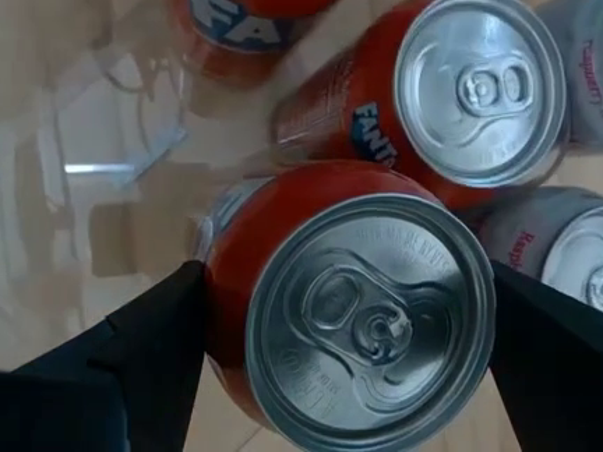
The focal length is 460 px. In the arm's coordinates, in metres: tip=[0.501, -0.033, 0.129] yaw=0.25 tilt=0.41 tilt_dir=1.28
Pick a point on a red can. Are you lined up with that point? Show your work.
Red can: pixel (370, 315)
Going straight down, the gripper lands at: (334, 278)
Gap right in the picture ≈ 0.000 m
Gap up in the picture ≈ -0.003 m
Picture right, in the arm's axes = (cos(yaw), sin(yaw)) = (cos(0.25), sin(0.25)) = (0.969, 0.247)
Picture up, in the arm's axes = (-sin(yaw), cos(yaw)) = (-0.247, 0.969)
Move = gap right × picture right + gap up × picture up = 0.000 × (0.969, 0.247) + (-0.003) × (-0.247, 0.969) = (0.001, -0.003) m
Goal = tip + move = (0.501, -0.033) + (0.001, -0.003) = (0.502, -0.036) m
Length of the move = √(0.001² + (-0.003)²) = 0.003 m
Lined up (within 0.02 m)? 0.003 < 0.02, so yes
